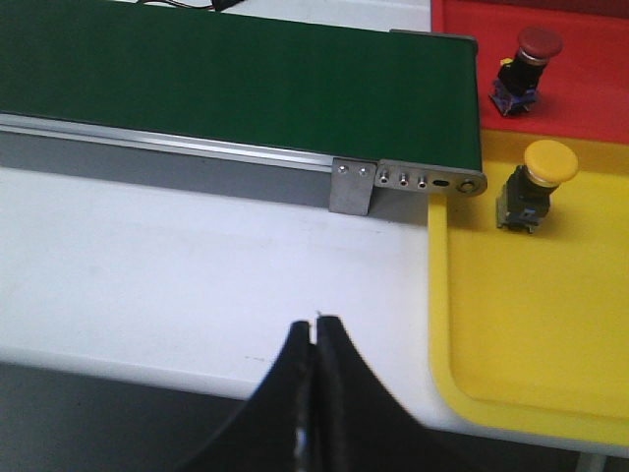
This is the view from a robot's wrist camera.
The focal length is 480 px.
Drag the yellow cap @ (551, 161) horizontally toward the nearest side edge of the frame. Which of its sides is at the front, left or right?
right
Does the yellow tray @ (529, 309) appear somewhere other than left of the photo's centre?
yes
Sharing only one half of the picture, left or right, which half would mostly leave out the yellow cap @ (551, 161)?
left
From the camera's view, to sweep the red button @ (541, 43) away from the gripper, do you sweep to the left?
no
